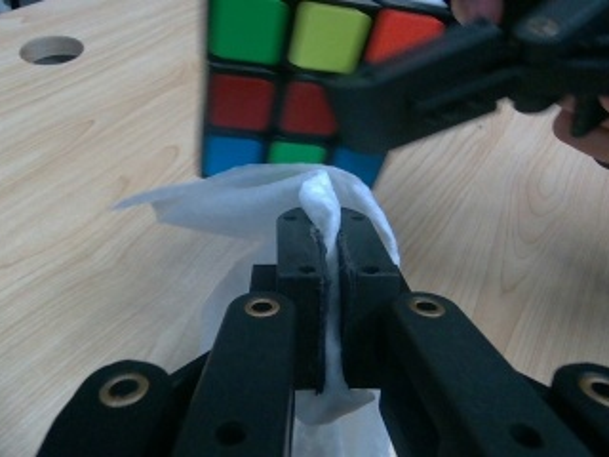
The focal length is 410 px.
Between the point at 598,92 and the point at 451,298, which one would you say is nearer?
the point at 598,92

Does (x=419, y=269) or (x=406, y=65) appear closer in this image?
(x=406, y=65)

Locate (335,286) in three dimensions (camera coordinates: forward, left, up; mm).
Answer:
(88, -7, -12)

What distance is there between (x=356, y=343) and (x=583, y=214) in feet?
0.906

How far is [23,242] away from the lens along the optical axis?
21.3 centimetres

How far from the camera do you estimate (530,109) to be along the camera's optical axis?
0.102 m

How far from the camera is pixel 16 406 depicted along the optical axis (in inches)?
6.43

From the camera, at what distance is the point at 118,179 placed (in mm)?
252

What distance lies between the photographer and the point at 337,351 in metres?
0.084

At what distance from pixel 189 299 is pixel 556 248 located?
8.80 inches

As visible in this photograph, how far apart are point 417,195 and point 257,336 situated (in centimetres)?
23.3

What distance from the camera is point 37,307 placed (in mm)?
192

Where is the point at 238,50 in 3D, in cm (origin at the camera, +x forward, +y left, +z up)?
(9.2, 1.5, 4.0)

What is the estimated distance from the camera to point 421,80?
0.094 m

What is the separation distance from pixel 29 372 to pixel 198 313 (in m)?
0.077

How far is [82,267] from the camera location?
0.686 ft

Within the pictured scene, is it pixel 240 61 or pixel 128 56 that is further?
pixel 128 56

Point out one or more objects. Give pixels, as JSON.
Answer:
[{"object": "wipe", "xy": [259, 204]}]
